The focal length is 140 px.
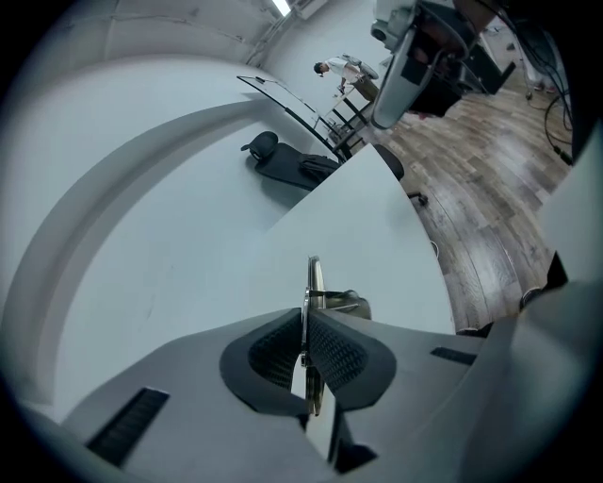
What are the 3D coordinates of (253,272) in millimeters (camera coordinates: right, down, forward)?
(-219, 145, 615)

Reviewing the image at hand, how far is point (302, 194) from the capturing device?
126.7cm

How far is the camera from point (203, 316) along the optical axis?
466 millimetres

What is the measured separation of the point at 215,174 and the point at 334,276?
0.931 meters

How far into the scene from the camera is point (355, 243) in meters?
0.246

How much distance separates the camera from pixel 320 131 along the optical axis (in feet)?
9.745

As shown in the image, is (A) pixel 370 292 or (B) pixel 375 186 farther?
(B) pixel 375 186

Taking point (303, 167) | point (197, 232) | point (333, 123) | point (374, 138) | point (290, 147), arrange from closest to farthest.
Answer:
1. point (197, 232)
2. point (303, 167)
3. point (290, 147)
4. point (374, 138)
5. point (333, 123)

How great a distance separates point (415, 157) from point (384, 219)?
71.33 inches

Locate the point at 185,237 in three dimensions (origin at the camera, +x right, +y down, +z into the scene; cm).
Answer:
(-52.9, -1.3, 53.6)

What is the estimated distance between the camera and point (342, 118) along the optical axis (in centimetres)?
305.5

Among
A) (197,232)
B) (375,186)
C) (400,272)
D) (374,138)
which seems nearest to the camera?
(400,272)

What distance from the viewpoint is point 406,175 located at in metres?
1.272

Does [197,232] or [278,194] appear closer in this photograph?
[197,232]

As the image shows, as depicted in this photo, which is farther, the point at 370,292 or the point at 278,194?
the point at 278,194

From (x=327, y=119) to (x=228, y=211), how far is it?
4329mm

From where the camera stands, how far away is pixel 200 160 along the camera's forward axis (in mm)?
725

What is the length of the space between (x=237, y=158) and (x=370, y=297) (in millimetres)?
1185

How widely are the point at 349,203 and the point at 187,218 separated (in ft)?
2.320

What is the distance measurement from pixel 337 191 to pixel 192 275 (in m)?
0.643

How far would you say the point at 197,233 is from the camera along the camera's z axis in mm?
581

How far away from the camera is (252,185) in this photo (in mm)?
926

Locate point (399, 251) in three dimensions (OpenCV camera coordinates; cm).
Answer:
(13.4, 1.6, 17.5)
